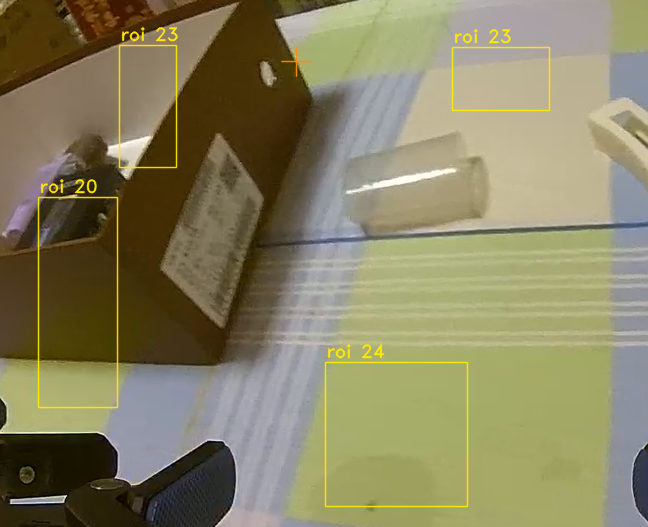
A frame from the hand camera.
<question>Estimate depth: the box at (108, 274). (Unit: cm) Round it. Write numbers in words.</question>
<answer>thirty centimetres</answer>
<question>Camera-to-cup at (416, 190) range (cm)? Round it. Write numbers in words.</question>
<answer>thirty-six centimetres</answer>
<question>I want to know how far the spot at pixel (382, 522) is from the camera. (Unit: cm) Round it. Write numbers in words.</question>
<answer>twenty-six centimetres</answer>
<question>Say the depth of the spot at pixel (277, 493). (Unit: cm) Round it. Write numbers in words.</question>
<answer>twenty-nine centimetres</answer>
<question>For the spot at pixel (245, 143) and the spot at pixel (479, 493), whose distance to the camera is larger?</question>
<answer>the spot at pixel (245, 143)</answer>
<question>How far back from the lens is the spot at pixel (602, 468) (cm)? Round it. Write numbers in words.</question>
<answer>twenty-three centimetres</answer>
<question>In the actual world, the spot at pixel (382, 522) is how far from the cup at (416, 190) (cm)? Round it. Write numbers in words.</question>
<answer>nineteen centimetres</answer>
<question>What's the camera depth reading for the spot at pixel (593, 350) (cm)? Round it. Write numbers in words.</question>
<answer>twenty-seven centimetres</answer>
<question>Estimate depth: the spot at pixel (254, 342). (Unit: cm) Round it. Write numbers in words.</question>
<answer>thirty-six centimetres</answer>
